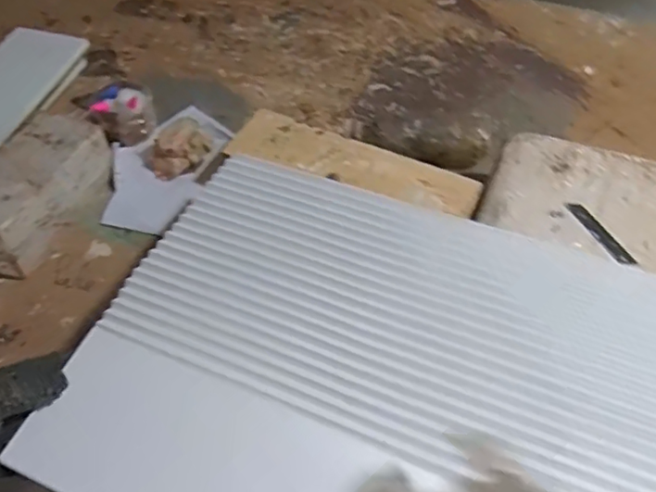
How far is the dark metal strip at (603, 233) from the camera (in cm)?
67.0
